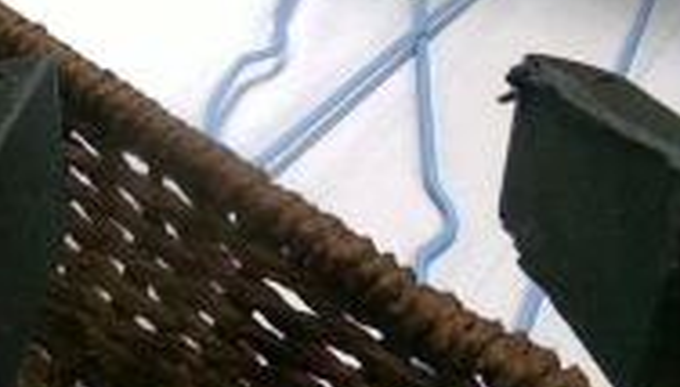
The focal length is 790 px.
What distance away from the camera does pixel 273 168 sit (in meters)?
0.30

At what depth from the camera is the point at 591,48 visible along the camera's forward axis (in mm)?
382

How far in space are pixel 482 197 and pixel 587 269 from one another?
21.0cm

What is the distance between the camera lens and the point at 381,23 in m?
0.37

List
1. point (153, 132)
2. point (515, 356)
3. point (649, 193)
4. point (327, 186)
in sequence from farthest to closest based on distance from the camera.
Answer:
1. point (327, 186)
2. point (153, 132)
3. point (515, 356)
4. point (649, 193)

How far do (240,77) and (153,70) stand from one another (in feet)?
0.12

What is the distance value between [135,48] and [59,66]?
179 mm

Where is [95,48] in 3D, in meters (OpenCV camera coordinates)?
(-0.104, -0.061, 0.320)

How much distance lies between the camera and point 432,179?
30.6 centimetres

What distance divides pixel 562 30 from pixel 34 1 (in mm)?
245

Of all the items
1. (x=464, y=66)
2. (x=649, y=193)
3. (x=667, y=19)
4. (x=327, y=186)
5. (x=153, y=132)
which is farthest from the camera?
(x=667, y=19)

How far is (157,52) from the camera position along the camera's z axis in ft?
1.07

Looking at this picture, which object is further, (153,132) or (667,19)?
(667,19)

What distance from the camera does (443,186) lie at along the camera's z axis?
12.14 inches

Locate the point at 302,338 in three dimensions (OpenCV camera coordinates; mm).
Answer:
(-8, 27, 149)

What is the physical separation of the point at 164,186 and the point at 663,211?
94 millimetres

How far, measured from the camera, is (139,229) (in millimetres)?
163

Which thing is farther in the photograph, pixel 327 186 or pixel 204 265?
pixel 327 186

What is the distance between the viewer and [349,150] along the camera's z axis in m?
0.31

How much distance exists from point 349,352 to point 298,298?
13 mm

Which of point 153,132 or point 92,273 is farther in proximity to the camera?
point 92,273

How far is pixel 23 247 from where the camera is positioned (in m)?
0.09

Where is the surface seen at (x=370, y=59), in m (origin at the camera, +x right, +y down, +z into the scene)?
(0.012, -0.059, 0.349)
